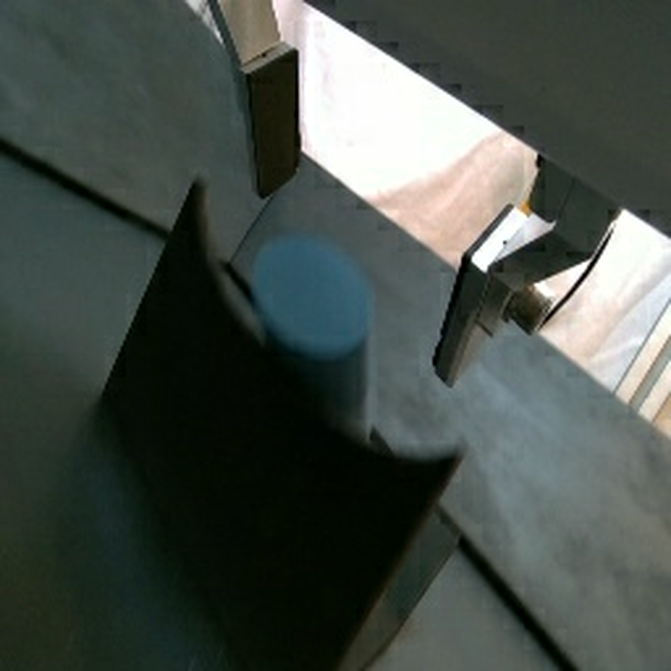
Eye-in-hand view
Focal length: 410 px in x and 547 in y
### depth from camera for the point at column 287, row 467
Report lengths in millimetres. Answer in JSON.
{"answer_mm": 116}

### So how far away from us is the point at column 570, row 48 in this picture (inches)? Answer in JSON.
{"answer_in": 2.6}

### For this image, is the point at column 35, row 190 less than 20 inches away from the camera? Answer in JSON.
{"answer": true}

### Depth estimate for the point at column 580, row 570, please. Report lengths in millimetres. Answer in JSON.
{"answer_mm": 288}

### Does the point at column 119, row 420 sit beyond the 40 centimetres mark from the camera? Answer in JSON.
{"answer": false}

